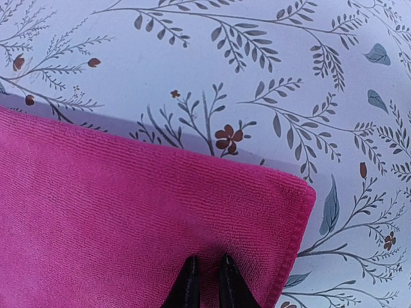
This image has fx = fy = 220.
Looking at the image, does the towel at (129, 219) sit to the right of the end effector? No.
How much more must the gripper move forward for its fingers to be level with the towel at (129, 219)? 0.7 cm.
